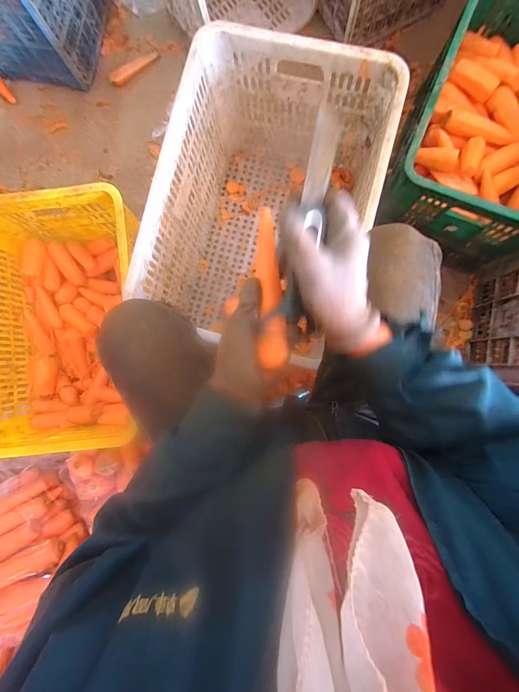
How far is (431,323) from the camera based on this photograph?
409 millimetres

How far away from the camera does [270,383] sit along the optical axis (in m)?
0.306

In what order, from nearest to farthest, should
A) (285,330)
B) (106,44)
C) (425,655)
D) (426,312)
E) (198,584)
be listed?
(425,655), (198,584), (285,330), (426,312), (106,44)

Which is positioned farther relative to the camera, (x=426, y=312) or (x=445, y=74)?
(x=445, y=74)

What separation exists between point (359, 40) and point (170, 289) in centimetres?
100.1

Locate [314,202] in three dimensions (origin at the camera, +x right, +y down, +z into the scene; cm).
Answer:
(4.8, -12.5, 24.9)

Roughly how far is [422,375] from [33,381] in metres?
0.889

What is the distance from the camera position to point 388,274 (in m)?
0.399

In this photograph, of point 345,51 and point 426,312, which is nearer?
point 426,312

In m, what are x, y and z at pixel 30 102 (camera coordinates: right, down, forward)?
(-0.792, -0.843, 0.991)

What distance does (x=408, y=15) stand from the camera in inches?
36.69

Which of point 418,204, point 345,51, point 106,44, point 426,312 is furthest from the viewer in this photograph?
point 106,44

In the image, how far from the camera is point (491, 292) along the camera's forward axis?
0.767 meters

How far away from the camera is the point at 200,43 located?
0.592 metres

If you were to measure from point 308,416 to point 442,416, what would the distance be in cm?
16.5

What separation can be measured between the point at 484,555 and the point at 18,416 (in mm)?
913

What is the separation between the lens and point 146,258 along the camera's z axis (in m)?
0.573

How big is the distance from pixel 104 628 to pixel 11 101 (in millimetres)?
1513

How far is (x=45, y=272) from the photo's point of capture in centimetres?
76.9

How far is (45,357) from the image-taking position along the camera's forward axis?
0.763 m

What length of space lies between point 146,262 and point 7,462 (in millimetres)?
702

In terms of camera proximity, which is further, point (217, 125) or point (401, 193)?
point (217, 125)

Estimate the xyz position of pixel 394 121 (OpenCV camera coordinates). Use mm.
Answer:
(256, -426, 541)
